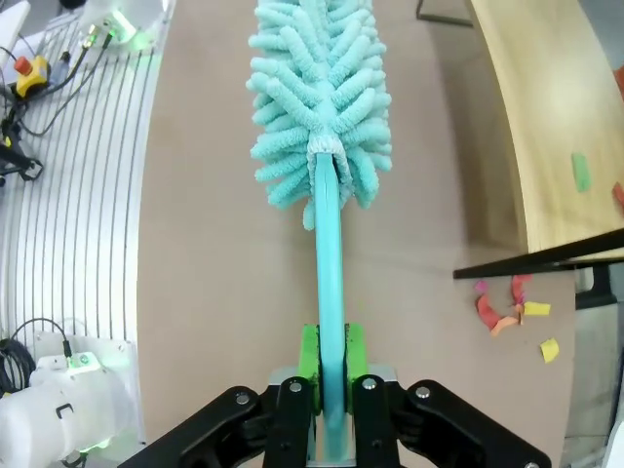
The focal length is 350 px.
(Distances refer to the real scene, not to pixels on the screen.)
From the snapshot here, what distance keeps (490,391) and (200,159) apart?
0.481 m

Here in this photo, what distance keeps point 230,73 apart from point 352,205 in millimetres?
254

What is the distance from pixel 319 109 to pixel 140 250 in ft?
1.216

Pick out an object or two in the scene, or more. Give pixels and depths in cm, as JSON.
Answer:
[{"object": "handle", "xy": [328, 272], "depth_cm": 12.6}]

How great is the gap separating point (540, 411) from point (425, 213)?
0.329 m

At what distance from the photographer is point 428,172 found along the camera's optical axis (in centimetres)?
42.2

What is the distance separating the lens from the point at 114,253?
555 mm

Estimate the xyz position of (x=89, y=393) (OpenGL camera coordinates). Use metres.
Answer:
(-0.343, -0.234, -0.433)

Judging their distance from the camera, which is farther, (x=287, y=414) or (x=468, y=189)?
(x=468, y=189)

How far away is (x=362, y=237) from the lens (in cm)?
41.2

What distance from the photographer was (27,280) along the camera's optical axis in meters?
0.551

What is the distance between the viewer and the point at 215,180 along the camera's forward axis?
425mm

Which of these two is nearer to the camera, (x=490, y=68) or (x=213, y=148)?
(x=490, y=68)

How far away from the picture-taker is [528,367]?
0.385 meters

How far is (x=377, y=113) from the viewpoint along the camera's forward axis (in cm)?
13.4

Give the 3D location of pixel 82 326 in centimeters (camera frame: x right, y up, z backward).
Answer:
(-41.8, -15.4, -53.7)

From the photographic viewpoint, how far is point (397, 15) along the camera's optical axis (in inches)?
18.01

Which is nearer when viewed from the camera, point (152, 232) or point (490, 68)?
point (490, 68)
